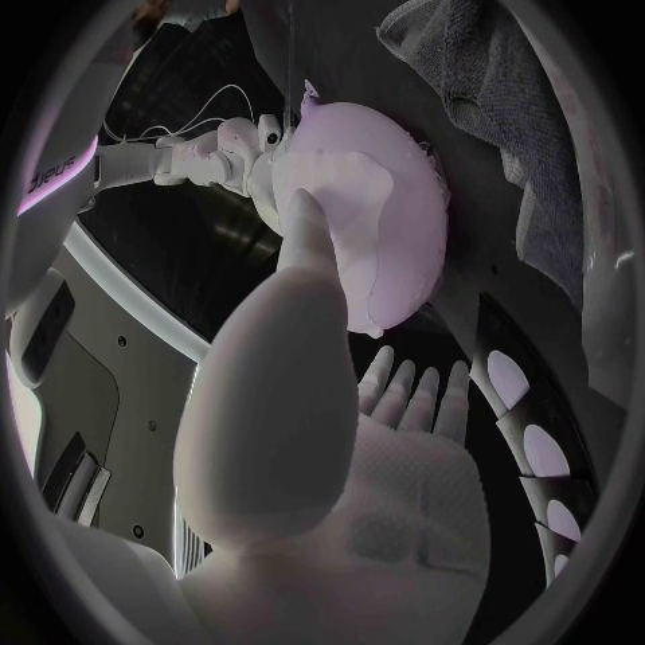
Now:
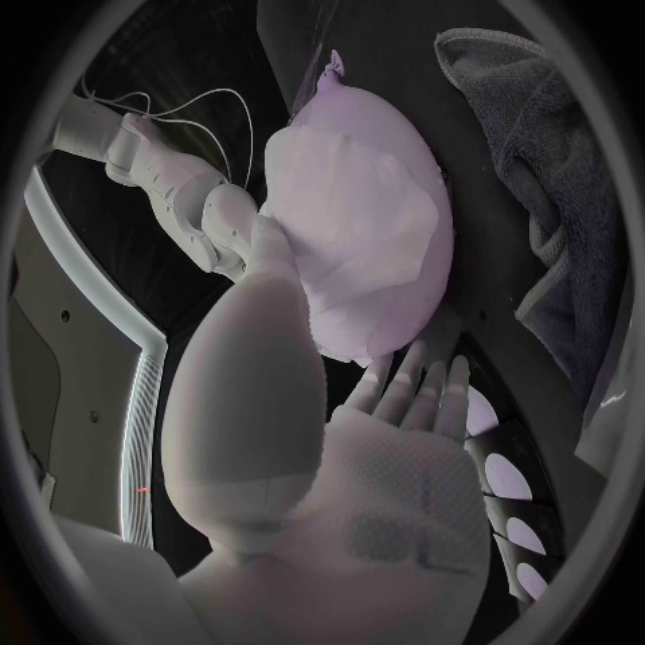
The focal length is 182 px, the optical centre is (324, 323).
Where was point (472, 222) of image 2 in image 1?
[461, 178]
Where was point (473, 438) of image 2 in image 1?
[510, 412]
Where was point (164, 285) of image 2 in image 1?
[213, 305]
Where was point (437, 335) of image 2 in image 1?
[461, 304]
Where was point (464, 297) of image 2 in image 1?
[474, 257]
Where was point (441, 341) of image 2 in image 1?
[466, 310]
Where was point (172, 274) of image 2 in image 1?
[220, 294]
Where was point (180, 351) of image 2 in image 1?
hidden
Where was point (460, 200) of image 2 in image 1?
[446, 162]
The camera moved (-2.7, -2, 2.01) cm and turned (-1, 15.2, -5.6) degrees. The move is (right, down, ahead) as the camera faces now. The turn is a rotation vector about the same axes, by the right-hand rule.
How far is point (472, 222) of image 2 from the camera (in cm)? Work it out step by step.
In image 1: (461, 178)
Lens distortion: too large to triangulate
Estimated depth ≈ 10.0 cm
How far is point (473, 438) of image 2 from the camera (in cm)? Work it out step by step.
In image 1: (510, 412)
Lens distortion: too large to triangulate
Estimated depth ≈ 17.4 cm
